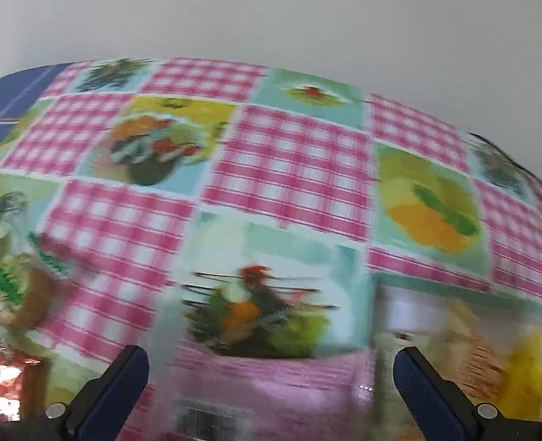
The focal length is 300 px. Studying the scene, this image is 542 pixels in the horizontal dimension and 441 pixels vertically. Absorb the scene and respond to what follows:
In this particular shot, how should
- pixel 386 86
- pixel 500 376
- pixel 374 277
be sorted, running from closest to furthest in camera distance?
pixel 500 376 → pixel 374 277 → pixel 386 86

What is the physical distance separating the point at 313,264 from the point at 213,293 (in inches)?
2.59

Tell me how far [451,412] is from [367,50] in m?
0.345

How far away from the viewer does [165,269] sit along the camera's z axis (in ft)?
0.580

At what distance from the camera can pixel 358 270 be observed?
0.190 m

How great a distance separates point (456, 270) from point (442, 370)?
118 mm

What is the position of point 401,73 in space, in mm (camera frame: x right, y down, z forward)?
(152, -179, 298)

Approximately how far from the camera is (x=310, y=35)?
0.956ft

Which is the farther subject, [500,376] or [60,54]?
[60,54]

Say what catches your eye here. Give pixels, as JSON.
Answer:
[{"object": "pink packet", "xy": [264, 398]}]

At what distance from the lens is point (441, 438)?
58 mm

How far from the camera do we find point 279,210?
0.208 m

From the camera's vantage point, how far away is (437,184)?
24.5 centimetres

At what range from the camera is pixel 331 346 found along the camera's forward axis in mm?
160

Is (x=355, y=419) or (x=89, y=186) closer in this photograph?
(x=355, y=419)

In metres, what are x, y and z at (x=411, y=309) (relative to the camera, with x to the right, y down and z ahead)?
(0.093, 0.056, 0.173)

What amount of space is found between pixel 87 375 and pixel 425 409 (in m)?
0.173

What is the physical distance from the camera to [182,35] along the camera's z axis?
0.310m
